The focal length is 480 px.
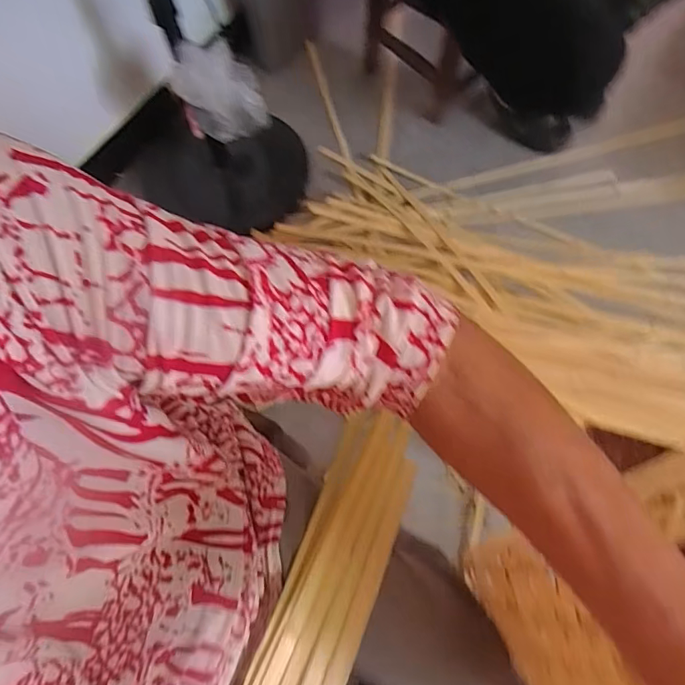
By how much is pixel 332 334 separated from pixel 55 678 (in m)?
0.222

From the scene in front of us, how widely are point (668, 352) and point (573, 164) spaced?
18.49 inches

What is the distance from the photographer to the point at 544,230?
1.041 metres

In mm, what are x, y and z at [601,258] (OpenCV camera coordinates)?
(538, -175, 1006)

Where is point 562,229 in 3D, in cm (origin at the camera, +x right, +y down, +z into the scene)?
(47.5, -24.3, 104.3)

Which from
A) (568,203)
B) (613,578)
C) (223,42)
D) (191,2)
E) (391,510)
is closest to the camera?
(613,578)

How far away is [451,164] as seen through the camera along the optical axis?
124.6cm

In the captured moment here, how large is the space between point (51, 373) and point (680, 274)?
1.146m

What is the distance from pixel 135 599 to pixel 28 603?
8.0 cm

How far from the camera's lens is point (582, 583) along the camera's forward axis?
220mm

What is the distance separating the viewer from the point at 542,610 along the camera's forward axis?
345 mm

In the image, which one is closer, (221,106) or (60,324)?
(60,324)

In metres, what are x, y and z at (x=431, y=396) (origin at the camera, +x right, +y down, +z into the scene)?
(0.044, 0.026, 0.237)

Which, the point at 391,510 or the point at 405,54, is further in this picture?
the point at 405,54

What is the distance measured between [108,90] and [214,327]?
1.145 meters

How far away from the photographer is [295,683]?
37.5 centimetres

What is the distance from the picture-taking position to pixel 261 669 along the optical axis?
14.87 inches

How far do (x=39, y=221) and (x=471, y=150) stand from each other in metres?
1.185

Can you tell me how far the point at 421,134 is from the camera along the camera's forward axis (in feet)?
4.002

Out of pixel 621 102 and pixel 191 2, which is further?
pixel 621 102

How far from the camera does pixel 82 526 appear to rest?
25.4 centimetres

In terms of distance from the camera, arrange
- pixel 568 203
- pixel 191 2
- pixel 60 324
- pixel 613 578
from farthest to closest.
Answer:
pixel 568 203
pixel 191 2
pixel 613 578
pixel 60 324

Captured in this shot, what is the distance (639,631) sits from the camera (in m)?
0.201
